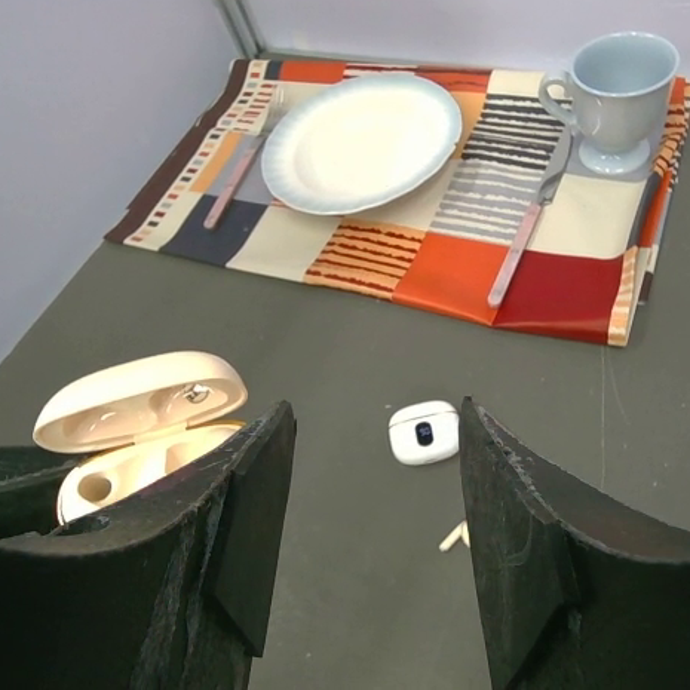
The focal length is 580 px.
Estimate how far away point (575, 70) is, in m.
0.49
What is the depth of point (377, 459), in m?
0.45
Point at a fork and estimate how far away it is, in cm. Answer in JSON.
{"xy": [236, 177], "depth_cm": 65.4}
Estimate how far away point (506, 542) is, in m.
0.09
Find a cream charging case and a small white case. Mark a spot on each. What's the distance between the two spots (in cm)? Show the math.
Cream charging case: pixel (138, 414), depth ≈ 14.8 cm
Small white case: pixel (425, 429), depth ≈ 42.5 cm
Gap in the image plane ≈ 10.1 cm
Depth gap = 42.5 − 14.8 = 27.7 cm
Straight-line distance = √(gap in the image plane² + depth gap²) = √(10.1² + 27.7²) = 29.5 cm
